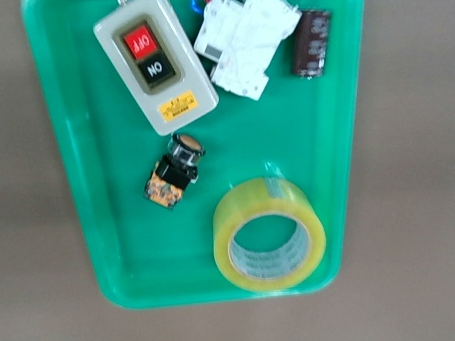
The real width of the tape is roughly 10.8 cm.
